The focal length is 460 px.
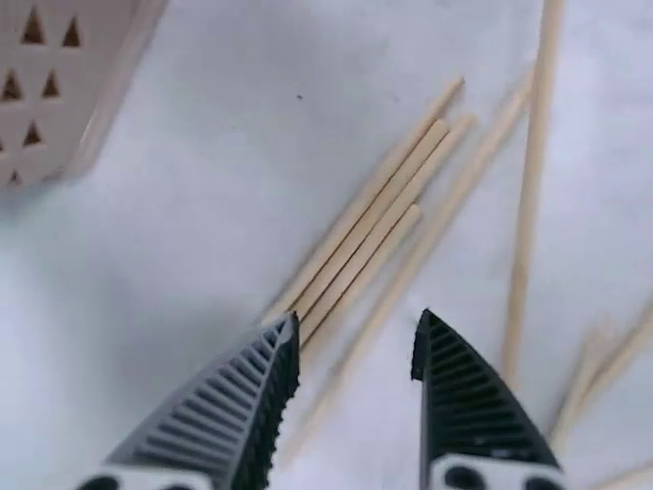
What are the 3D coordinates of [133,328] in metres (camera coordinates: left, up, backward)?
(0.073, -0.035, -0.186)

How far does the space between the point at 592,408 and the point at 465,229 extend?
10.0 centimetres

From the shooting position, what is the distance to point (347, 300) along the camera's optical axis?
183 millimetres

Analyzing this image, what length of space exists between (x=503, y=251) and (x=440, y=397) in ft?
0.305

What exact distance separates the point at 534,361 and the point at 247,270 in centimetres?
12.4

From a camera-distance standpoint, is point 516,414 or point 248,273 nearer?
point 516,414

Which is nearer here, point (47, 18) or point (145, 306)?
point (47, 18)

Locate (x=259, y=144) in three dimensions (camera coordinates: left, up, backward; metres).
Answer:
(0.020, 0.033, -0.162)

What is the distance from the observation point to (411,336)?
18.6cm

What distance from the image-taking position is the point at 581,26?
14.9 centimetres

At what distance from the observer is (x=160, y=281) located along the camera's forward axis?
0.179 m

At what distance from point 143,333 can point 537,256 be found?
15.6cm

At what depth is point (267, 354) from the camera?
4.58 inches

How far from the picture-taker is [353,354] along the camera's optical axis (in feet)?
0.616

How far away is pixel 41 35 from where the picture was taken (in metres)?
0.119

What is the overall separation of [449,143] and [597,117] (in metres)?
0.050

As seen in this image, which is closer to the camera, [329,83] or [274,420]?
[274,420]

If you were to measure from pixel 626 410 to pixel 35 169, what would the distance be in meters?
0.247

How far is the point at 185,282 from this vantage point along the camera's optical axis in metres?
0.180

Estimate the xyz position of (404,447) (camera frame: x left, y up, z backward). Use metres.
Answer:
(-0.039, -0.091, -0.205)

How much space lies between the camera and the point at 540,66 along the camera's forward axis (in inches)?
6.02
